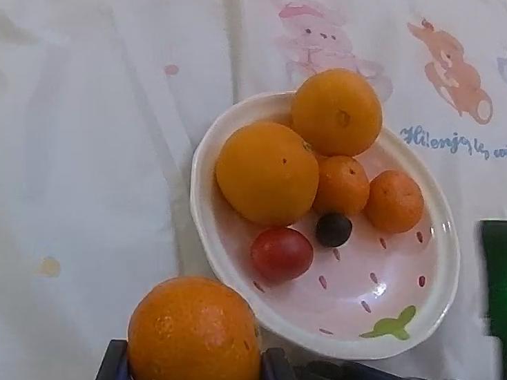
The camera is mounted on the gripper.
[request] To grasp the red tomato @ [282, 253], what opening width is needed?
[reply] 0.037 meters
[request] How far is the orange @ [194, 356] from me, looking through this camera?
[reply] 0.104 meters
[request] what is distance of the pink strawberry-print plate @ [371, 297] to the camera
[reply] 0.268 meters
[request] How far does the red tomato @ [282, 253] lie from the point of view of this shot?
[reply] 0.240 meters
